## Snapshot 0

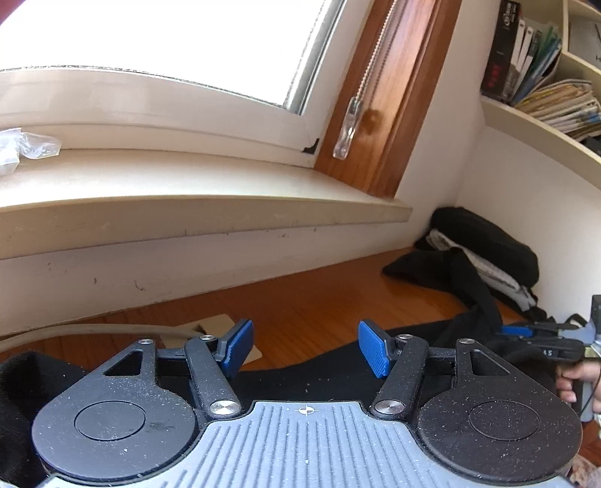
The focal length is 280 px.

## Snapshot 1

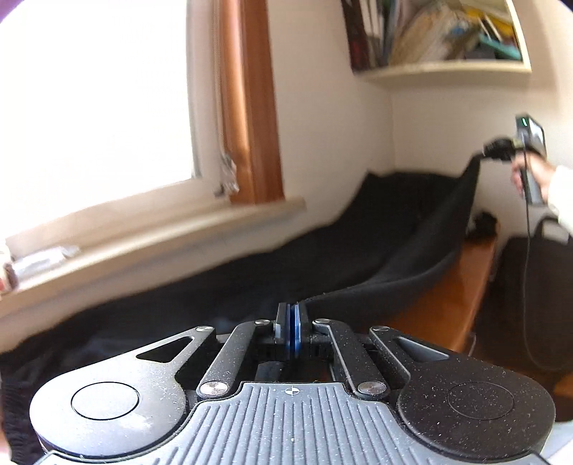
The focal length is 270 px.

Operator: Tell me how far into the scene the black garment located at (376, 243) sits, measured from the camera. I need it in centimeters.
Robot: ~57.6 centimeters
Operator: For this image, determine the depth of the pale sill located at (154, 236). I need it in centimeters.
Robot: ~40.4 centimeters
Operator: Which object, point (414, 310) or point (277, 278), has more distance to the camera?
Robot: point (277, 278)
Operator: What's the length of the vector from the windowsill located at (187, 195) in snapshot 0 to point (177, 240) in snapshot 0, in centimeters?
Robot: ~6.5 centimeters
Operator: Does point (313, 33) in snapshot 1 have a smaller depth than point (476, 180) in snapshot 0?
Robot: yep
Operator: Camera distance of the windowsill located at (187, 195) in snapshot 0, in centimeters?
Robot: ~15.6 centimeters
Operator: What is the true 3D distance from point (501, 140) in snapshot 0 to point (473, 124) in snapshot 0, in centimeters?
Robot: ~20.9 centimeters
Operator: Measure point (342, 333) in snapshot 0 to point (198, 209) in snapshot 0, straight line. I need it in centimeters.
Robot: ~19.5 centimeters
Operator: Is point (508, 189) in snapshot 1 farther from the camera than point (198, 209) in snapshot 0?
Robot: yep
